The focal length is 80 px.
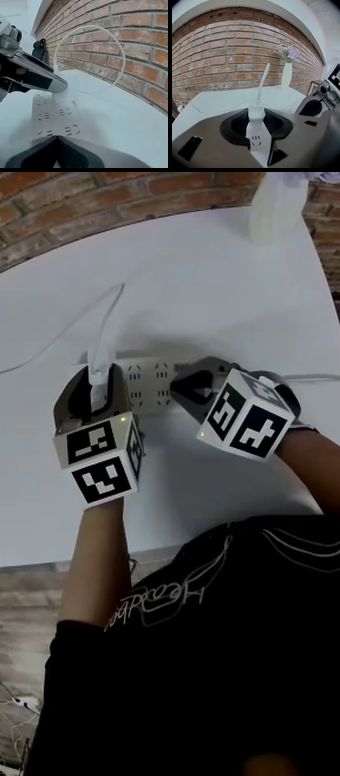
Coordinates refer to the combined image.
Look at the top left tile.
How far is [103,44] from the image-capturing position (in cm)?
41.8

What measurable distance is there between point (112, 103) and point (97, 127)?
0.388 feet

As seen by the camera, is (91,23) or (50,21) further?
(50,21)

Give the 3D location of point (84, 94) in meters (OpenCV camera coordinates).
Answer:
(0.005, 0.037, 0.299)

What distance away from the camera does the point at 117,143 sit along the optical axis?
0.450 feet

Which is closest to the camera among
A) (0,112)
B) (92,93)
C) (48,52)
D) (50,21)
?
(0,112)

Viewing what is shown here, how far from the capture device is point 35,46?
1242mm

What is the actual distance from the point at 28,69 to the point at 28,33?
2.85 meters

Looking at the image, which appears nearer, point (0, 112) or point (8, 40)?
point (8, 40)

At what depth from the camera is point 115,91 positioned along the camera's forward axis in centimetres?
34.8

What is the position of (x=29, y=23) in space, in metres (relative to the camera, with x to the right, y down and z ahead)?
(-1.466, -1.916, 1.894)

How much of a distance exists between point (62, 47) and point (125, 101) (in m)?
0.74

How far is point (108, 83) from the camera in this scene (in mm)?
431

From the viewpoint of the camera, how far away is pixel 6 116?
0.13m

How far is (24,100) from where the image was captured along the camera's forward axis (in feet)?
0.69

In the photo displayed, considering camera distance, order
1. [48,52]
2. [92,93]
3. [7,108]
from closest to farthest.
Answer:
[7,108]
[92,93]
[48,52]

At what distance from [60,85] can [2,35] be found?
11.5cm

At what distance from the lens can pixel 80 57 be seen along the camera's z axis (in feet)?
1.95

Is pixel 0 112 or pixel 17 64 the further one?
pixel 0 112

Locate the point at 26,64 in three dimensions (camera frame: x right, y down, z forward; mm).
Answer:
(-70, -27, 86)

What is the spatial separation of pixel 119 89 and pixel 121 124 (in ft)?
0.69

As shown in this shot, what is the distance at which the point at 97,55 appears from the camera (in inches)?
18.32

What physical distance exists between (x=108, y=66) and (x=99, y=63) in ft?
0.21
